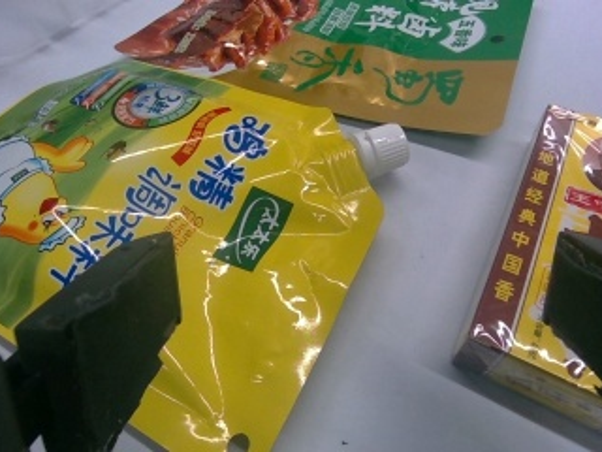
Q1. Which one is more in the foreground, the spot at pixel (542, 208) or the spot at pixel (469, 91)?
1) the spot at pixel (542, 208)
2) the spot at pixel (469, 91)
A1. 1

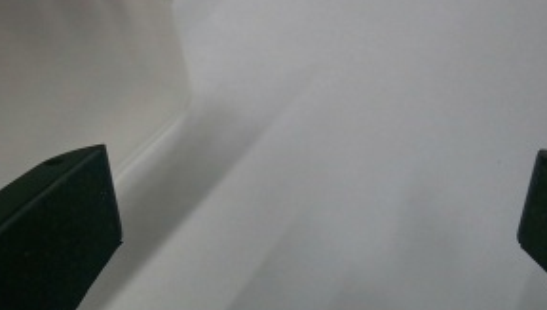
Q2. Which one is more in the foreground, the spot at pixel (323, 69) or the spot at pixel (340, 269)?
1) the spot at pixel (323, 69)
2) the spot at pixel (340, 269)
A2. 2

